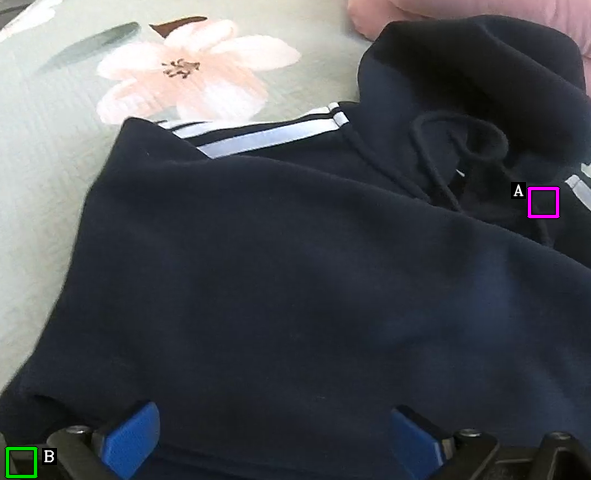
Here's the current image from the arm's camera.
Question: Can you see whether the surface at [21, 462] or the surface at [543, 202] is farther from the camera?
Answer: That's the surface at [543, 202].

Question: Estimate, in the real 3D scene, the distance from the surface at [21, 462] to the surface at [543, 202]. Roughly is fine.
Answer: I'd say 30 centimetres.

